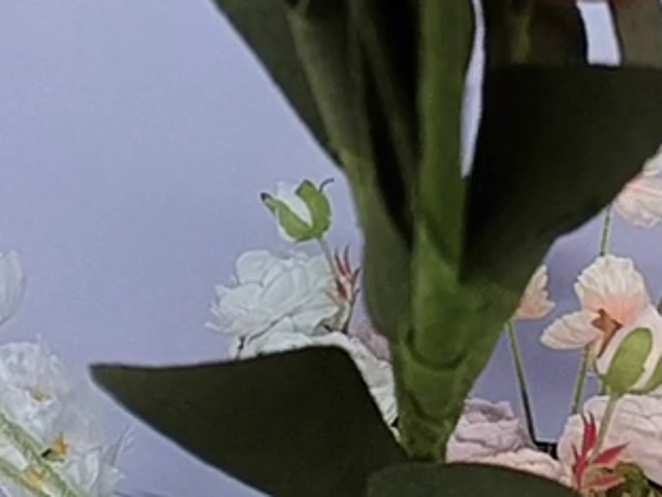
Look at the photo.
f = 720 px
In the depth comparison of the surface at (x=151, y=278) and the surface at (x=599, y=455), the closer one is the surface at (x=599, y=455).
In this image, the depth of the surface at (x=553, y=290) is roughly 54 centimeters.
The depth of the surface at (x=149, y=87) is 58 centimeters.
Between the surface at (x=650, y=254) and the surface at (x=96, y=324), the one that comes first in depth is the surface at (x=650, y=254).
